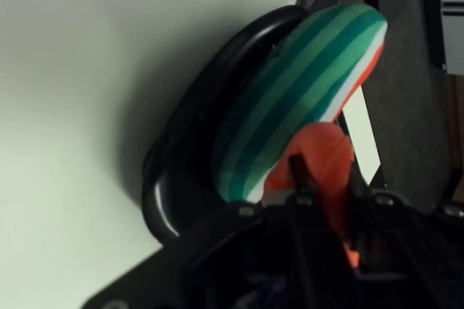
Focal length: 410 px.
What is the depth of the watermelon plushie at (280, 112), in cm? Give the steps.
Real size ≈ 12.1 cm
Endpoints: (217, 189), (368, 5)
Apparent size = √((368 - 217)² + (189 - 5)²) = 238 px
Distance = focal length · real size / apparent size = 410 · 12.1 / 238 = 20.8 cm
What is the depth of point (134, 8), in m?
0.188
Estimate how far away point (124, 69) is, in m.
0.191
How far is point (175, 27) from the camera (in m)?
0.207
